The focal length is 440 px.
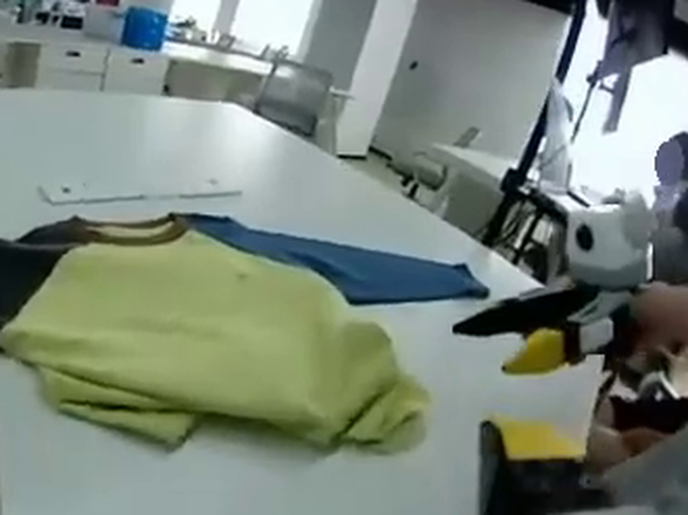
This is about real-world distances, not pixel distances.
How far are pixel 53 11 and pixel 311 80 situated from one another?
404.5 cm

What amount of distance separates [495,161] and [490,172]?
0.80 m

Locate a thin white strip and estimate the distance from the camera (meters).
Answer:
(136, 192), 0.508 meters

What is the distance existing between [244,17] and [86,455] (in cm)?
625.9

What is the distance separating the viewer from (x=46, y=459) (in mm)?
184

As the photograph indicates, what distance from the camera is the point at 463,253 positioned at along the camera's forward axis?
0.78 meters

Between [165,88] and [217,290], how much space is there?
277.6cm

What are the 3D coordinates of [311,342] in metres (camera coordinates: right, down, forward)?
(-0.026, 0.073, 0.372)

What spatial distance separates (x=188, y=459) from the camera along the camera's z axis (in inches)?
9.19

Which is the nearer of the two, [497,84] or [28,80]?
[28,80]

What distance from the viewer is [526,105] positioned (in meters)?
4.49

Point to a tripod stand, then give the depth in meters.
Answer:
(534, 146), 1.009 meters

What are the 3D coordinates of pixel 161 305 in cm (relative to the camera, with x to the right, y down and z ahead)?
(-15.0, 4.1, 34.0)

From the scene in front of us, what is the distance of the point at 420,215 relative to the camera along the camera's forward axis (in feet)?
2.92

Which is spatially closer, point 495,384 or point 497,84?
point 495,384

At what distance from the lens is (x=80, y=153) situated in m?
0.55

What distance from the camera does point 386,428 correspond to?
1.001ft

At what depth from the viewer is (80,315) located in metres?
0.28

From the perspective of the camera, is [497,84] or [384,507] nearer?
[384,507]

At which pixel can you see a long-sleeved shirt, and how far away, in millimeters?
[199,338], 324 millimeters
